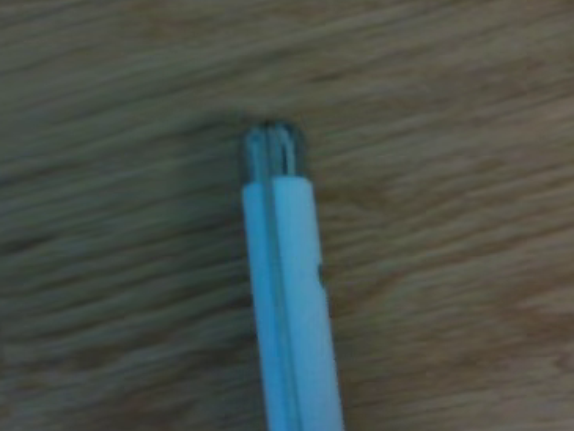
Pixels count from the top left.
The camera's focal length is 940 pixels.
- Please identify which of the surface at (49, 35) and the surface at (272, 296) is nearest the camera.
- The surface at (272, 296) is closer to the camera.
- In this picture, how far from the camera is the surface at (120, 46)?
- Close to 202 mm.
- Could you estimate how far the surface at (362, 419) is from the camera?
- 184 mm or so.
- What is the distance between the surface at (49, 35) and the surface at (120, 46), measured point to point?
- My estimate is 16 mm.
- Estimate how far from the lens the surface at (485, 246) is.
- Approximately 191 mm.
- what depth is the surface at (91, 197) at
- It's 194 mm away.
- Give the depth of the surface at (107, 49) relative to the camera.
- The camera is 202 mm from the surface at (107, 49).
